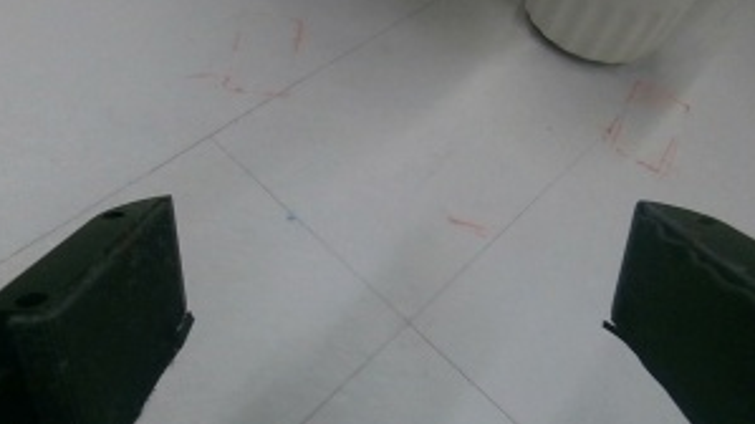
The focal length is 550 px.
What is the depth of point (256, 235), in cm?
17.0
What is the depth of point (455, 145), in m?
0.198
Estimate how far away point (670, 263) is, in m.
0.083
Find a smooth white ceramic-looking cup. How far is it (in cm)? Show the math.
Position in the image: (607, 18)
Edges: (531, 20), (677, 20)
Size in the image = 677 - 531 = 146 px
Actual size ~ 5.4 cm
Depth = focal length * actual size / size in the image = 550 * 5.4 / 146 = 20.3 cm
